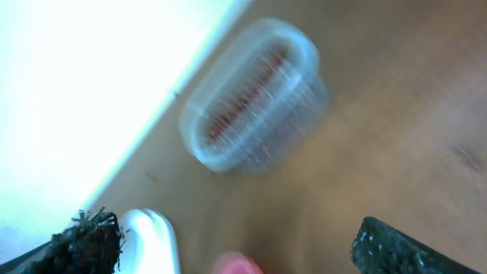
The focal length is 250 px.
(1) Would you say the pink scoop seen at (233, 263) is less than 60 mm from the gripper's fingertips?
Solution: no
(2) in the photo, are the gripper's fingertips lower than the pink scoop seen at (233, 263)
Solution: no
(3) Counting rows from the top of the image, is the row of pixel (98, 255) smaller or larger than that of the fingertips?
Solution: larger
